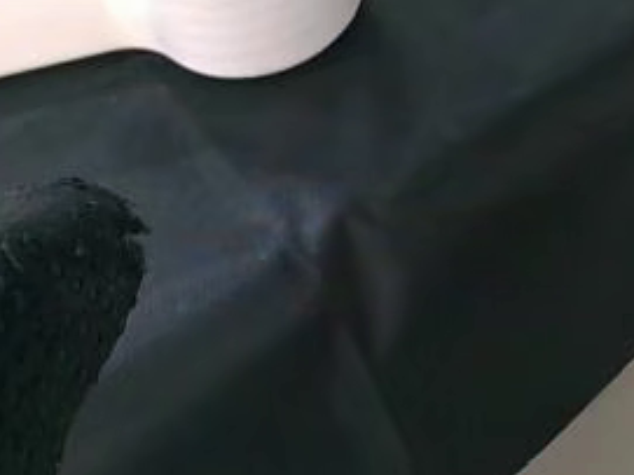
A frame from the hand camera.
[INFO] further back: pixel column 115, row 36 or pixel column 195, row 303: pixel column 115, row 36
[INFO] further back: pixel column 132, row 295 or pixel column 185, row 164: pixel column 185, row 164
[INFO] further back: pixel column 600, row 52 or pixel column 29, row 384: pixel column 600, row 52
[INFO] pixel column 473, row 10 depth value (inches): 10.0
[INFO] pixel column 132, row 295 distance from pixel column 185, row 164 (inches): 5.5
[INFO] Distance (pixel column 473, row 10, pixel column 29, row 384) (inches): 7.9
